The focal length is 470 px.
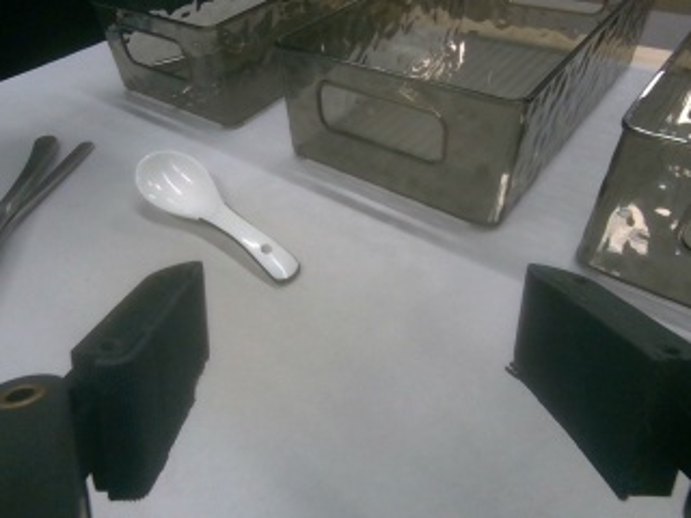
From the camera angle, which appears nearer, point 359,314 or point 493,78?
point 359,314

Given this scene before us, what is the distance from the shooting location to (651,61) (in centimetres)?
40.2

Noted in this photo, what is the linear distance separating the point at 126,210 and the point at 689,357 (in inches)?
11.72

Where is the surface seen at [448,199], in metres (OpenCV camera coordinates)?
(0.057, -0.033, 0.266)

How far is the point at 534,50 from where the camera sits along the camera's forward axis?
1.390ft

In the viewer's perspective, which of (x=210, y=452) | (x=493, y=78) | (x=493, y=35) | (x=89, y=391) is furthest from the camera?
(x=493, y=35)

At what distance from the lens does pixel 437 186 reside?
26.4cm

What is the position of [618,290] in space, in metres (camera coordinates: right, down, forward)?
(0.130, 0.015, 0.231)

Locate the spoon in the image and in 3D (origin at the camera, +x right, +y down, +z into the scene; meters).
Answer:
[214,214], at (-0.078, -0.026, 0.275)

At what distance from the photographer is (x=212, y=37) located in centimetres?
30.9

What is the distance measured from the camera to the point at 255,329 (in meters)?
0.224

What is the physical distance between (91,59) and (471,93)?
43.7 centimetres

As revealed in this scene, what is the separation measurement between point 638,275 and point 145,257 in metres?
0.252

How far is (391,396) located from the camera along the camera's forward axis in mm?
197

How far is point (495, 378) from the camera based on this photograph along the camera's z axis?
20.0cm

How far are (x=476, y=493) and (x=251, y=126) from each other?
29.3 cm

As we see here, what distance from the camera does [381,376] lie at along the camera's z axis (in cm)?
20.3

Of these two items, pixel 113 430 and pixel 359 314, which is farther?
pixel 359 314
